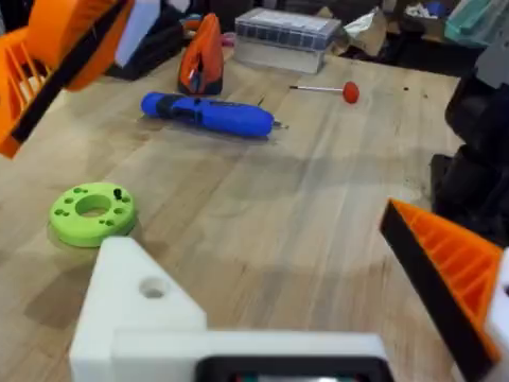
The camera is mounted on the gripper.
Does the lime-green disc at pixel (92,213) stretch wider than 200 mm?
no
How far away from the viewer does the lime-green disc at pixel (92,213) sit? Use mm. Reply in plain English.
The lime-green disc at pixel (92,213) has a depth from the camera of 425 mm.
